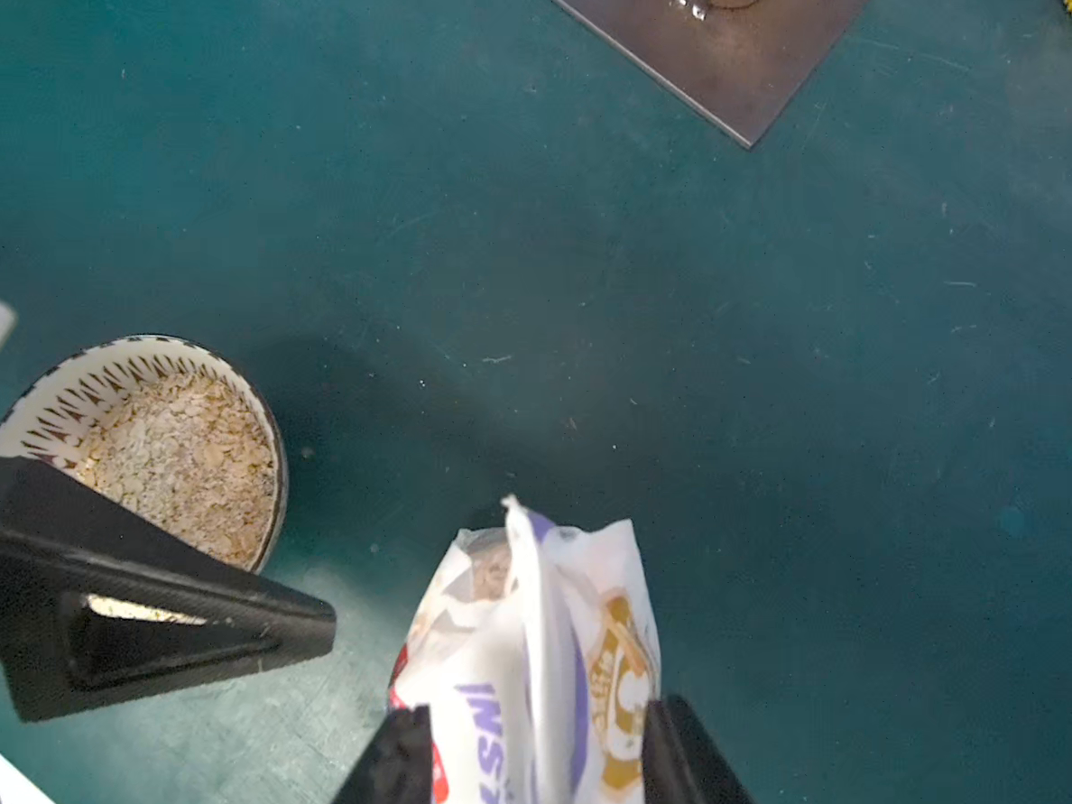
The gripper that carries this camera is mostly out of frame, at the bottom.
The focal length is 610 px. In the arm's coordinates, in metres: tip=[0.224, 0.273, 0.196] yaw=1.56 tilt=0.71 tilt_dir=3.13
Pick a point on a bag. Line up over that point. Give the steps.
Bag: pixel (527, 660)
Going straight down, the gripper lands at: (519, 732)
Gap right in the picture: about 0.001 m
Gap up in the picture: about 0.010 m
Picture right, in the arm's axes = (cos(yaw), sin(yaw)) = (cos(1.56), sin(1.56)) = (0.011, 1.000)
Picture up, in the arm's axes = (-sin(yaw), cos(yaw)) = (-1.000, 0.011)
Move = gap right * picture right + gap up * picture up = 0.001 * (0.011, 1.000) + 0.010 * (-1.000, 0.011) = (-0.010, 0.001) m
Goal = tip + move = (0.224, 0.273) + (-0.010, 0.001) = (0.214, 0.274) m
Distance to move = sqrt((-0.010)^2 + 0.001^2) = 0.010 m
Lined up to begin with (within 0.02 m)? 0.010 < 0.02, so yes
